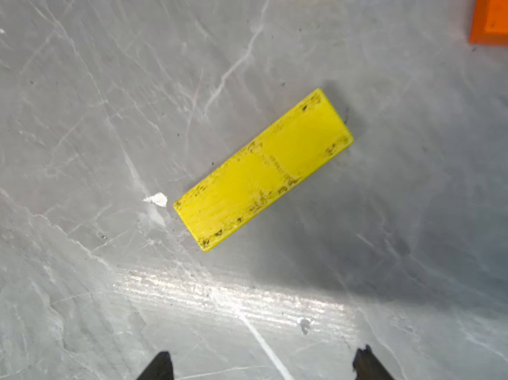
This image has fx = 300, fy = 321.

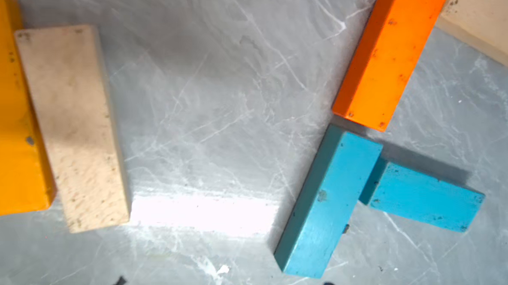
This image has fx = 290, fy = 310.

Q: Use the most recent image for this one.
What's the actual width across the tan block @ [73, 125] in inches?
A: 1.2 inches.
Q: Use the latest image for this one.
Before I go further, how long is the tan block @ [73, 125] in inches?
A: 3.5 inches.
